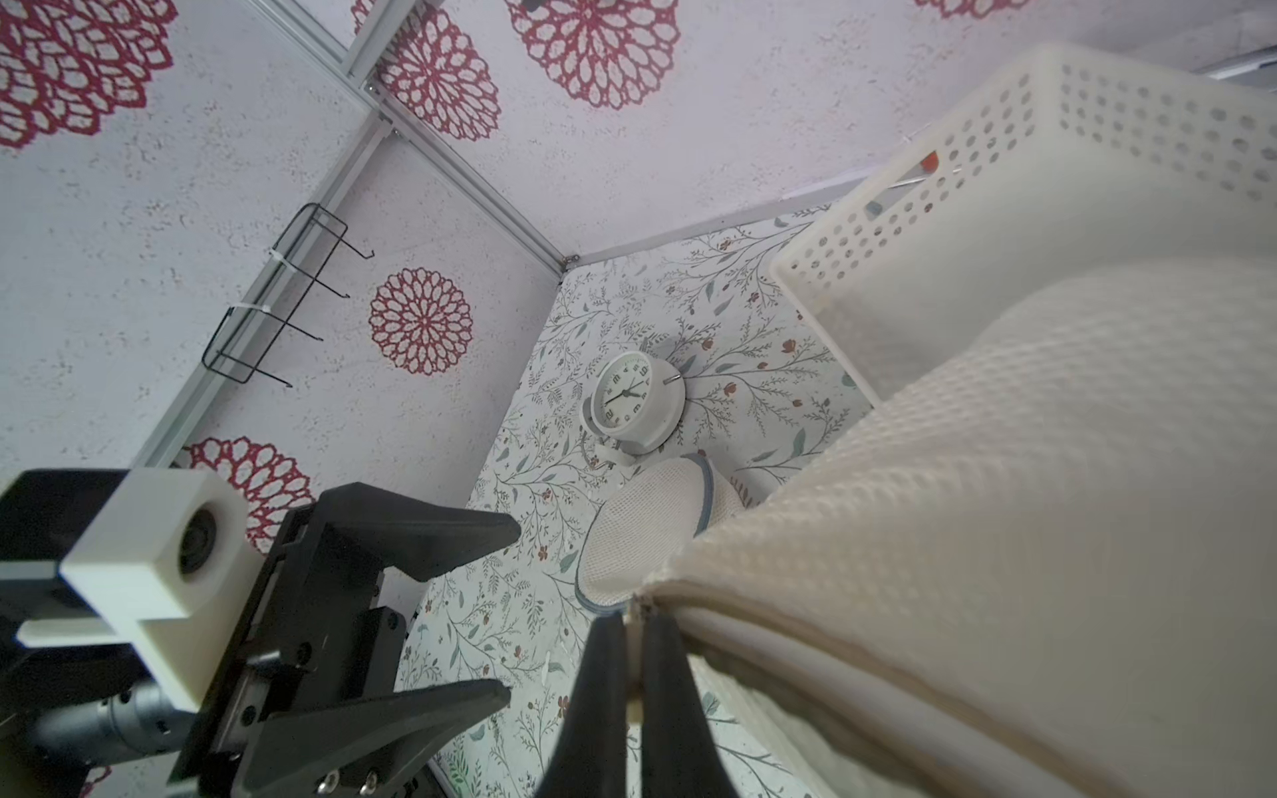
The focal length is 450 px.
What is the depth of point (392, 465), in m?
0.743
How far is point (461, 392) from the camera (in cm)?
82.2
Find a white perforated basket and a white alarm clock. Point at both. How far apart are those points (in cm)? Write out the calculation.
White perforated basket: pixel (1106, 159), depth ≈ 34.2 cm
White alarm clock: pixel (632, 408), depth ≈ 52.1 cm
Gap in the image plane ≈ 41.0 cm
Depth gap = 52.1 - 34.2 = 17.9 cm
Straight-line distance = sqrt(gap in the image plane^2 + depth gap^2) = sqrt(41.0^2 + 17.9^2) = 44.7 cm
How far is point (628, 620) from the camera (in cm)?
9.1
